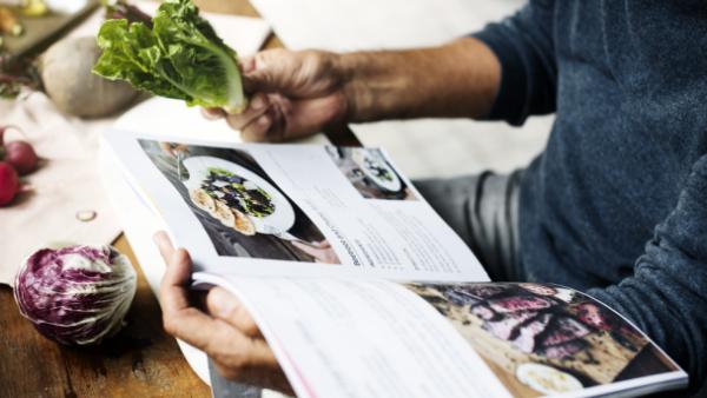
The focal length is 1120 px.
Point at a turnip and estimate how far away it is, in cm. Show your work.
Position in the image: (80, 80)
Edge pixels: (47, 51), (117, 111)
Size in the image = √((117 - 47)² + (111 - 51)²) = 92 px
Real size ≈ 7.7 cm
Depth = focal length × real size / size in the image = 1120 × 7.7 / 92 = 93.7 cm
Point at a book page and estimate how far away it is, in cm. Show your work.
Position in the image: (295, 209)
Edge pixels: (125, 173), (482, 269)
Size in the image = √((482 - 125)² + (269 - 173)²) = 370 px
Real size ≈ 26.3 cm
Depth = focal length × real size / size in the image = 1120 × 26.3 / 370 = 79.6 cm
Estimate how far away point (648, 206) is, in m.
0.88
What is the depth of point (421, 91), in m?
1.02
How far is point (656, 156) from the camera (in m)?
0.87
